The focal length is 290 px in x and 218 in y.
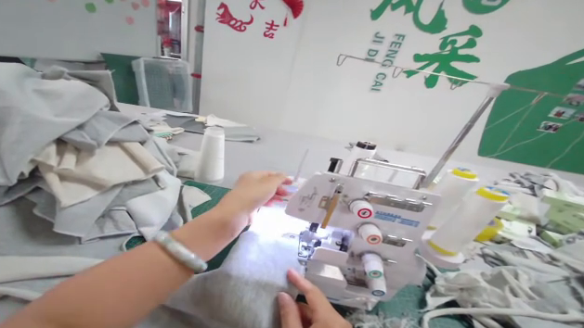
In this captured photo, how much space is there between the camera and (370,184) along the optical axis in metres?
0.333

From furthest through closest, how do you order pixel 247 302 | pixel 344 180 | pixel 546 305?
pixel 546 305
pixel 344 180
pixel 247 302

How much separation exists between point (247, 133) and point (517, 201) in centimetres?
96.3

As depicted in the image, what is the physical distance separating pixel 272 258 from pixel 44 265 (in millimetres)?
310

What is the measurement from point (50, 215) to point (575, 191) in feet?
5.071

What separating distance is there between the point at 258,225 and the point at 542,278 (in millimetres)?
550

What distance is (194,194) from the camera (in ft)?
1.968

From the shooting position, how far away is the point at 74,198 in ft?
1.286

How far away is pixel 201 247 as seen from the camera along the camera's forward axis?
0.922 ft

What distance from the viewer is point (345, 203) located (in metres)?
0.338

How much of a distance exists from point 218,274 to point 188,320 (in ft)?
0.340

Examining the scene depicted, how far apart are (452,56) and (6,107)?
331.9 centimetres

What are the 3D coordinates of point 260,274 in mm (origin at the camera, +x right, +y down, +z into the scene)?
(-36, 165, 306)

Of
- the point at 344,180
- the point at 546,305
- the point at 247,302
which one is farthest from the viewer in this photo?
the point at 546,305

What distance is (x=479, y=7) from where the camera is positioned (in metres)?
2.621

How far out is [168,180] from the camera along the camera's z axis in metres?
0.545

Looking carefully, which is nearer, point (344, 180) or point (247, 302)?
point (247, 302)

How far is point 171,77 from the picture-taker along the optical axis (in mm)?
2842

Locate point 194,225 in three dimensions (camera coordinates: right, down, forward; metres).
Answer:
(-0.101, 0.085, 0.283)

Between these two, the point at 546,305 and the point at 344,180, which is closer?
the point at 344,180

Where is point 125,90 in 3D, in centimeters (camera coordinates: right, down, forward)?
(-147.2, -84.5, 254.2)

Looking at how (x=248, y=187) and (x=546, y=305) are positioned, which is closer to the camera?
(x=248, y=187)

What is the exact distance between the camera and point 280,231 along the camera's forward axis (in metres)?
0.395
